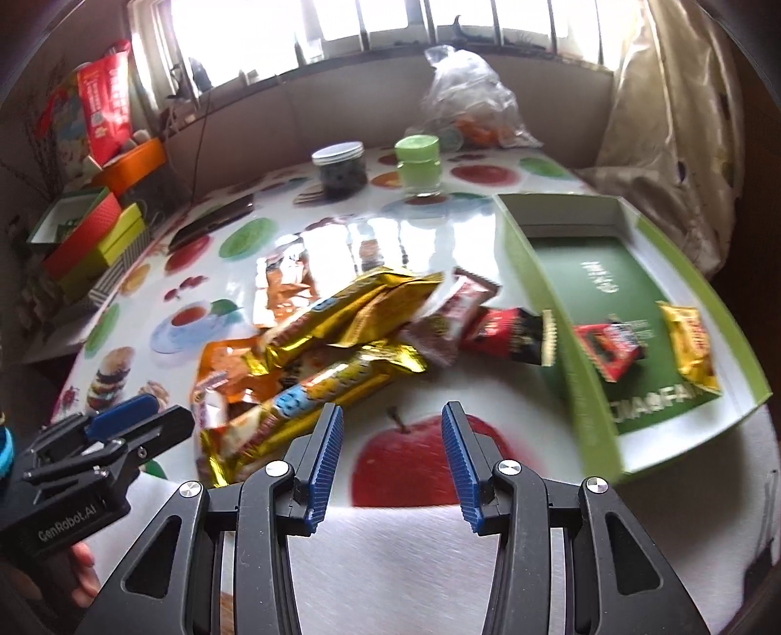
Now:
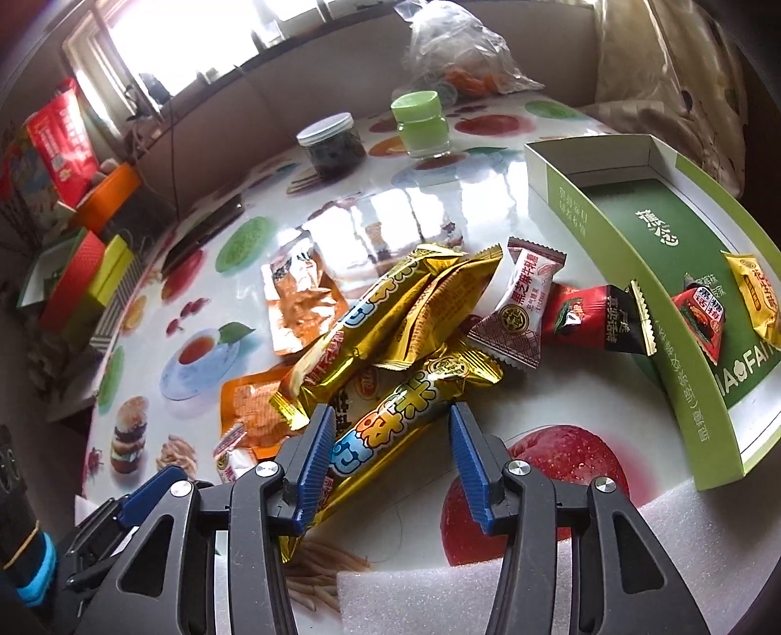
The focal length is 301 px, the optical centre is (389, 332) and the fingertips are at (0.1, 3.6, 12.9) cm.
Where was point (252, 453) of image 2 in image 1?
[223, 396]
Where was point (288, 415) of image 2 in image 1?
[253, 367]
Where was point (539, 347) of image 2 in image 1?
[455, 349]
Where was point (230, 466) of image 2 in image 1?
[204, 401]
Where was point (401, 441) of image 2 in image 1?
[336, 398]
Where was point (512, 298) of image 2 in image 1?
[440, 310]
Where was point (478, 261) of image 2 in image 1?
[423, 281]
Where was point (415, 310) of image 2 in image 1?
[365, 309]
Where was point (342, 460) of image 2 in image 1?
[288, 406]
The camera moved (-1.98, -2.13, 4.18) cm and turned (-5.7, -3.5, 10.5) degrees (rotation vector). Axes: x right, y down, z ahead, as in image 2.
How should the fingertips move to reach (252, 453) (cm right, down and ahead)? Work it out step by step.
Match in image 1: (223, 396)
Lens distortion: large, but it has little effect on this depth
Corrected for the turn = (223, 396) rotated by (5.7, 3.5, -10.5) degrees = (260, 390)
Shift in y = 390 - 453 = -63 px
Pixels from centre = 390 - 332 = 58 px
Depth = (focal length * move down - pixels from centre * move ahead) / shift = (301 * (-2.13) - 58 * 4.18) / (-63) = (-641.13 - 242.44) / (-63) = -883.57 / (-63) = 14.0 cm
Right of the camera ≈ -7.4 cm
Down from the camera ≈ 6.5 cm
From the fingertips = (right, down, depth) - fingertips = (-7.4, 6.5, 14.0) - (0.1, 3.6, 12.9) = (-7.5, 2.9, 1.1) cm
Is that point where the fingertips would close? no
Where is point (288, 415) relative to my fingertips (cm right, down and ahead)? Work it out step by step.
Match in image 1: (253, 367)
Lens distortion: small
Corrected for the turn = (253, 367) rotated by (5.7, 3.5, -10.5) degrees = (281, 358)
Shift in y = 358 - 415 = -57 px
Pixels from centre = 358 - 332 = 26 px
Depth = (focal length * move down - pixels from centre * move ahead) / shift = (301 * (-2.13) - 26 * 4.18) / (-57) = (-641.13 - 108.68) / (-57) = -749.81 / (-57) = 13.2 cm
Right of the camera ≈ -4.8 cm
Down from the camera ≈ 3.9 cm
From the fingertips = (right, down, depth) - fingertips = (-4.8, 3.9, 13.2) - (0.1, 3.6, 12.9) = (-4.9, 0.3, 0.3) cm
Is that point where the fingertips would close? maybe
